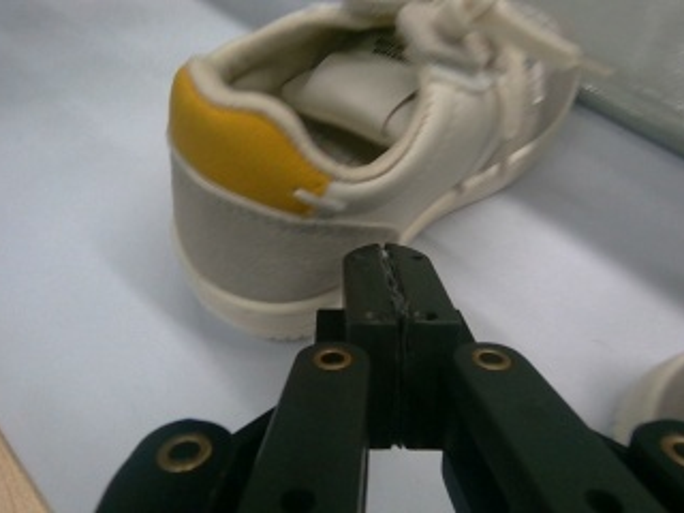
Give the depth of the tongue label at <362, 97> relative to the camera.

about 4.9 inches

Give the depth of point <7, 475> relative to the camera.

about 4.6 inches

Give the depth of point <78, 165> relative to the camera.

about 6.8 inches

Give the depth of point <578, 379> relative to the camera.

about 5.2 inches

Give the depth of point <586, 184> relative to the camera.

about 6.8 inches

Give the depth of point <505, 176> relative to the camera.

about 6.4 inches

